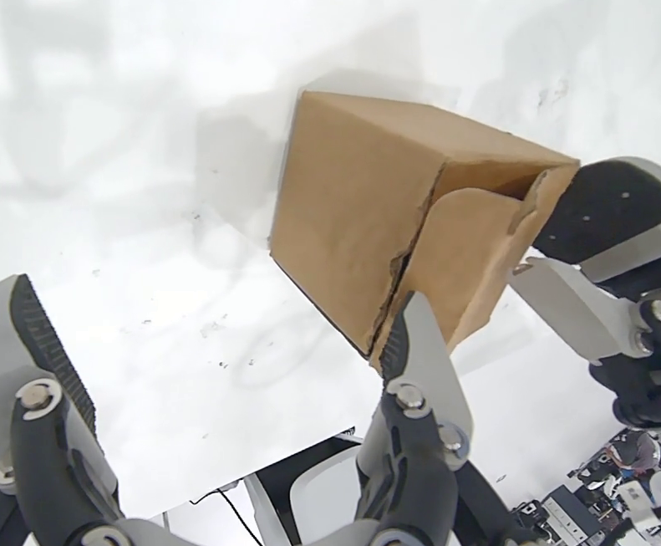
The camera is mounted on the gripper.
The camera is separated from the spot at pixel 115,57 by 13.0cm.
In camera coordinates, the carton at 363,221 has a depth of 15.1cm.
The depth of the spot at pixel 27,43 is 11.3cm.
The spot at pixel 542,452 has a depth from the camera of 459.5cm.
